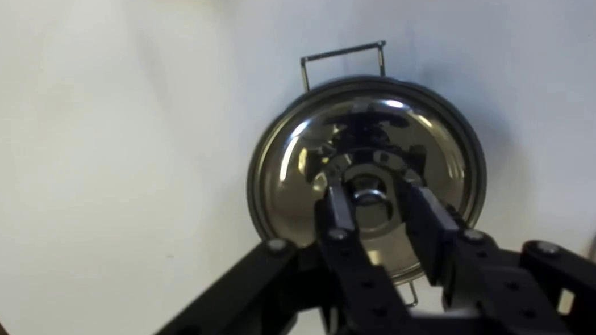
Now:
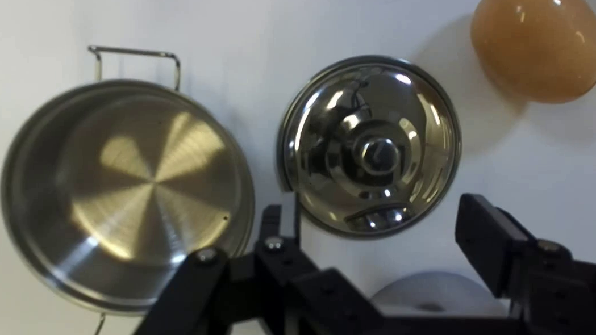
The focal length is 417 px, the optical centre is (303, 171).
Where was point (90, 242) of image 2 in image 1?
hidden
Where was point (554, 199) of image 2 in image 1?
out of view
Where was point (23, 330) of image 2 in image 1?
hidden
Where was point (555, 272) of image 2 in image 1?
on the gripper
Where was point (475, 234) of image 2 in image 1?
on the gripper
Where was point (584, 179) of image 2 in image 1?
out of view
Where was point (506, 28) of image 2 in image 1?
out of view
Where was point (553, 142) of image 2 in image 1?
out of view
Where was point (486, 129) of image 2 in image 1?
out of view
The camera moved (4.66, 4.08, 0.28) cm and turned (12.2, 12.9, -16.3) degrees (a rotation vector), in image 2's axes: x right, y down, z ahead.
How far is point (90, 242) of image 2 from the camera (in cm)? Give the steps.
In image 1: hidden, so can't triangulate
Depth ~ 19.0 cm
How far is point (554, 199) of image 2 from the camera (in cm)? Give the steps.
In image 1: out of view, so can't triangulate
Depth ~ 21.9 cm
